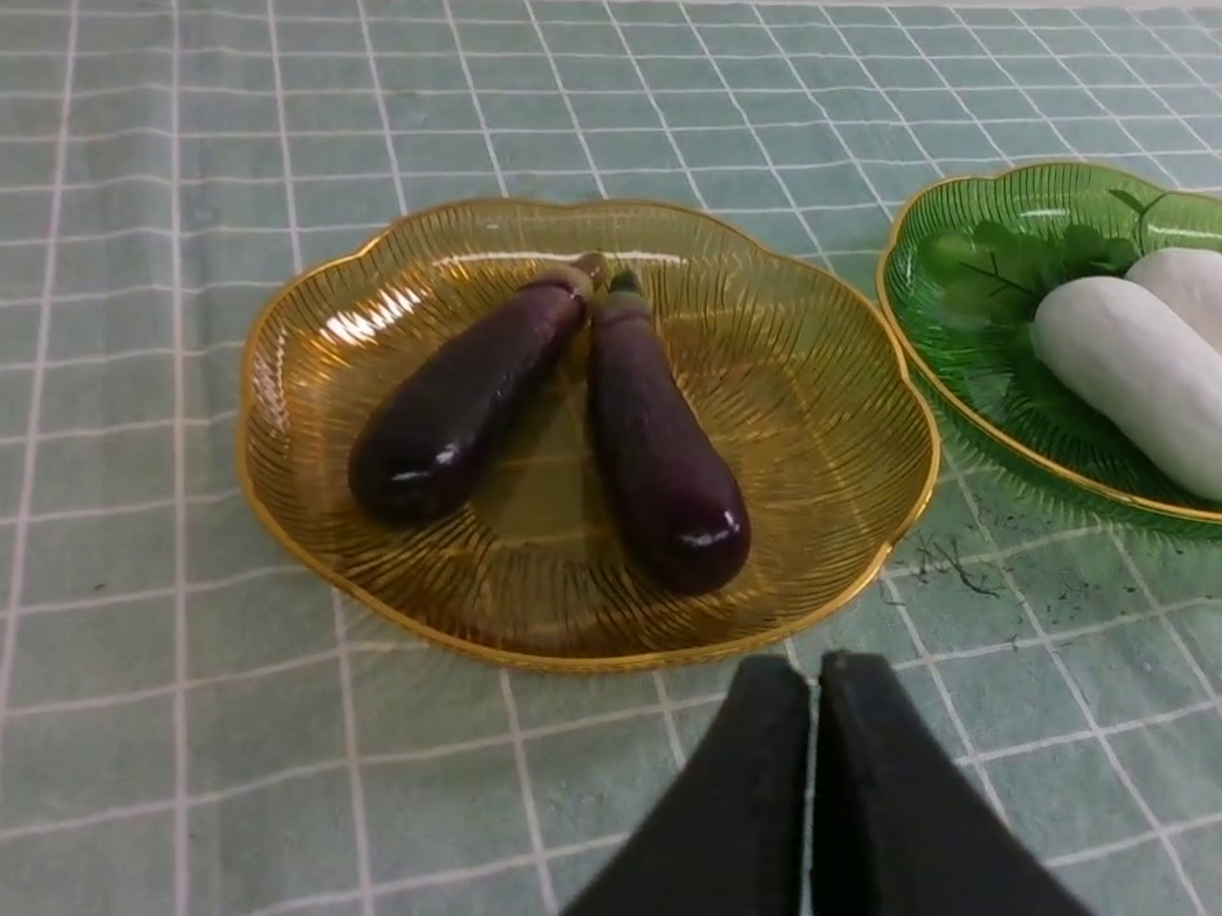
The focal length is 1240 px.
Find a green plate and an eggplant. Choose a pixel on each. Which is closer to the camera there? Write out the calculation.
Green plate: pixel (996, 235), depth ≈ 58.9 cm
Eggplant: pixel (440, 424), depth ≈ 41.7 cm
Comparison: 41.7 < 58.9
Closer: eggplant
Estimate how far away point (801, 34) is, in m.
0.77
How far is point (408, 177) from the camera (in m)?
0.58
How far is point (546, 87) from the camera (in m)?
0.67
